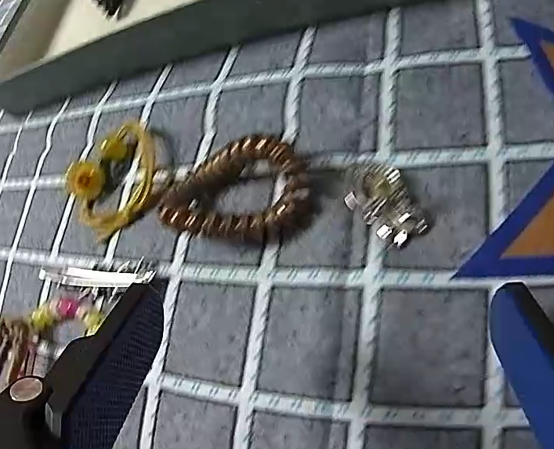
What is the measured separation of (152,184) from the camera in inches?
7.88

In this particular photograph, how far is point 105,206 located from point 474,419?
6.98 inches

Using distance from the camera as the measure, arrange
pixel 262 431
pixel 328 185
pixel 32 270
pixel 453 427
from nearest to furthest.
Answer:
1. pixel 453 427
2. pixel 262 431
3. pixel 328 185
4. pixel 32 270

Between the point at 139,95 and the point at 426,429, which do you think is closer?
the point at 426,429

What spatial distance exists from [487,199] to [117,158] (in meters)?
0.165

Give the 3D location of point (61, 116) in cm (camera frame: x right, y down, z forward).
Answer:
(-12.9, -6.0, 26.1)

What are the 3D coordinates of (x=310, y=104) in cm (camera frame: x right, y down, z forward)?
(1.3, -4.7, 18.5)

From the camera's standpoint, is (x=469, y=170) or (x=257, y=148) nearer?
(x=469, y=170)

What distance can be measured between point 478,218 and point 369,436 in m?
0.076

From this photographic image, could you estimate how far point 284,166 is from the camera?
0.166m

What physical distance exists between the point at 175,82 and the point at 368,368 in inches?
6.39

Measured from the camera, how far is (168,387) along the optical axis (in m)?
0.168

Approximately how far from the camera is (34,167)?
0.256 m

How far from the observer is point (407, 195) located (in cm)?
15.5

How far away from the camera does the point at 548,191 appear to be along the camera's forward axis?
13.6 cm

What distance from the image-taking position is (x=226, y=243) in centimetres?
18.0

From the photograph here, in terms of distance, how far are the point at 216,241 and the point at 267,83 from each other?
71mm

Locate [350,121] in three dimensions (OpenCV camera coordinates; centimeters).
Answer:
(2.7, -3.8, 17.5)

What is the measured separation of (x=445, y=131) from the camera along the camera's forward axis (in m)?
0.158

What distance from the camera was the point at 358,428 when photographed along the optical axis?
0.135 meters

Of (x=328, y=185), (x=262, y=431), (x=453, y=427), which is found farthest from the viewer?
(x=328, y=185)

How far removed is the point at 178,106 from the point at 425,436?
6.77 inches

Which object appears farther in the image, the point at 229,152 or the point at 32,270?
the point at 32,270
